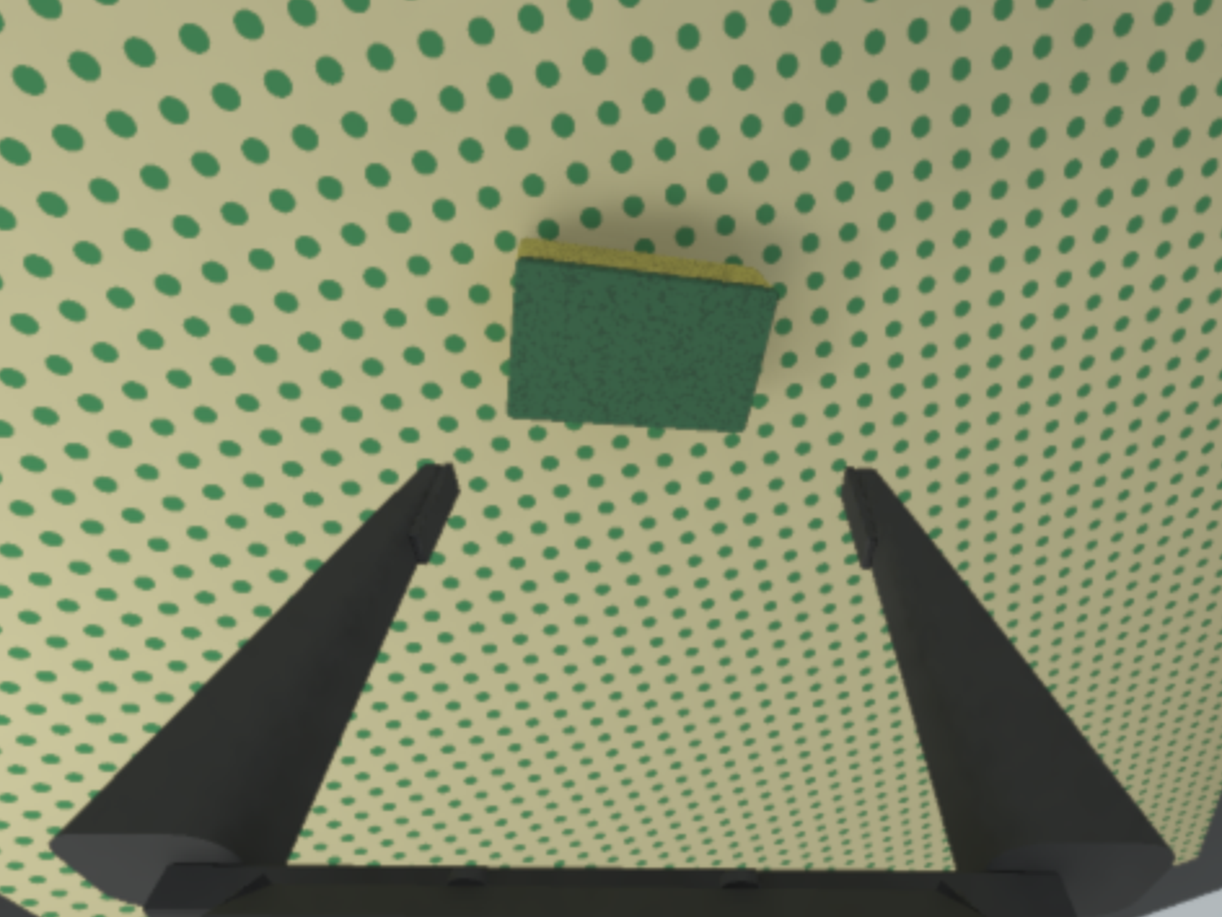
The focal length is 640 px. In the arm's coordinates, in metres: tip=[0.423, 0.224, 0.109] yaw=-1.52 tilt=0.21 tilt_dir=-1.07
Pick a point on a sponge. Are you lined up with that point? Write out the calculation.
Sponge: at (635, 338)
Going straight down, the gripper lands at: (618, 339)
Error right in the image ≈ 0.006 m
Error up in the image ≈ 0.001 m
Image right, in the arm's axes = (cos(yaw), sin(yaw)) = (cos(-1.52), sin(-1.52)) = (0.051, -0.999)
Image up, in the arm's axes = (-sin(yaw), cos(yaw)) = (0.999, 0.051)
Move = error right × image right + error up × image up = 0.006 × (0.051, -0.999) + 0.001 × (0.999, 0.051) = (0.001, -0.006) m
Goal = tip + move = (0.423, 0.224) + (0.001, -0.006) = (0.424, 0.218) m
Length of the move = √(0.001² + (-0.006)²) = 0.006 m
Lined up (within 0.02 m)? 0.006 < 0.02, so yes
